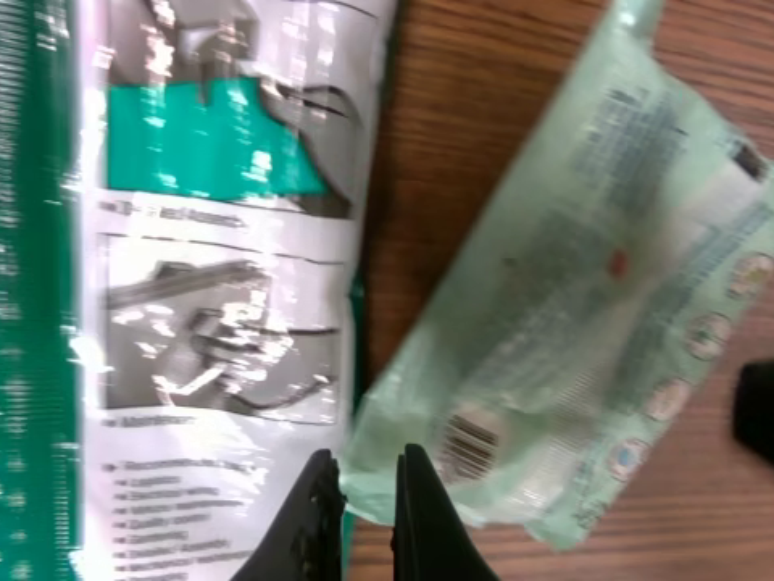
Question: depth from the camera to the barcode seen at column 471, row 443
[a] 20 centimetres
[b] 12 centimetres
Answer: [b] 12 centimetres

